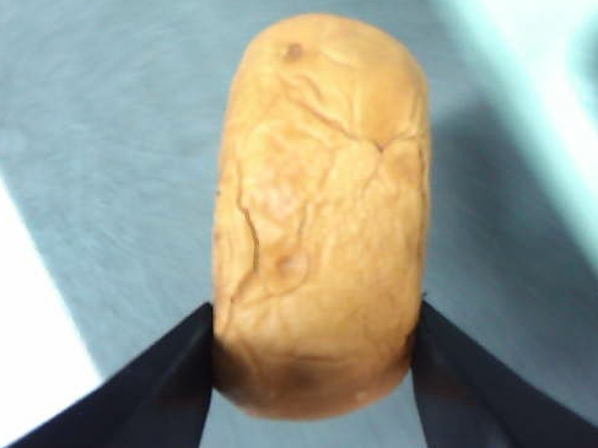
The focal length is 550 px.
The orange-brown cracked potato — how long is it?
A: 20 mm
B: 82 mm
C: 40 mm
B: 82 mm
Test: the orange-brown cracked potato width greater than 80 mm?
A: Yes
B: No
B: No
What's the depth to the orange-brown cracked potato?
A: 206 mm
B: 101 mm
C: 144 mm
B: 101 mm
